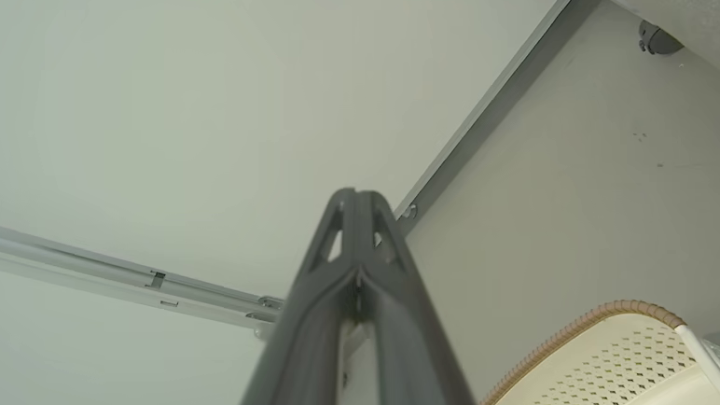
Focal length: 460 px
Say which is more distant from the camera: the point at column 209, row 6 or the point at column 348, row 144. The point at column 348, row 144
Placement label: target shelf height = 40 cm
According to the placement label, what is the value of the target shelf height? 40 cm
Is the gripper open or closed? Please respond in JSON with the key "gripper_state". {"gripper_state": "closed"}
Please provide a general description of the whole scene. The view shows a grey gripper in front of large, plain, pale panels with metallic edging and a rail. A pale floor lies to the right, with part of a cream perforated container with a brown wrapped rim at the lower right. A small dark grey fitting is visible near the upper right corner.
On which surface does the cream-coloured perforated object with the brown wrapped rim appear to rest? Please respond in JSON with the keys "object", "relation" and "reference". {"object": "cream perforated object with brown wrapped rim", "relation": "on", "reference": "floor"}
ok so the basket at pixel column 586, row 391 and the point at column 456, row 173, which one is further away from the camera in this shot The point at column 456, row 173
